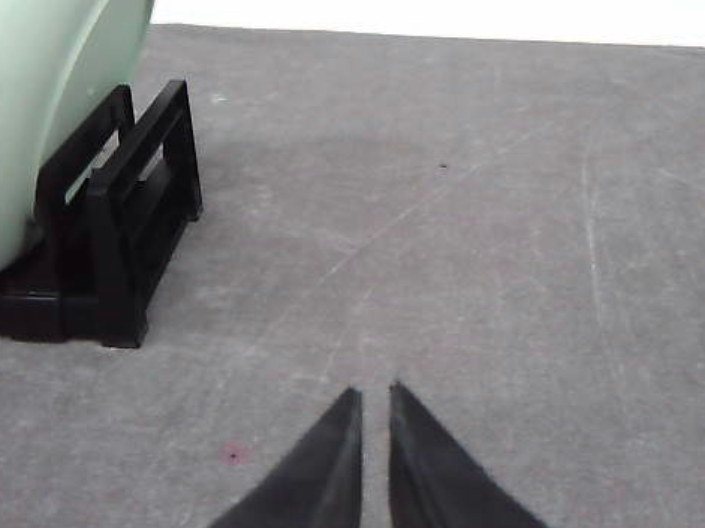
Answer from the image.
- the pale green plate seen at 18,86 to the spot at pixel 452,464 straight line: 7.6 inches
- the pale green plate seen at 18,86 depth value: 8.6 inches
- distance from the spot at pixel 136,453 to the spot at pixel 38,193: 4.1 inches
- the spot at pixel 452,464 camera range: 3.7 inches
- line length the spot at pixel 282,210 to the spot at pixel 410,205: 3.0 inches
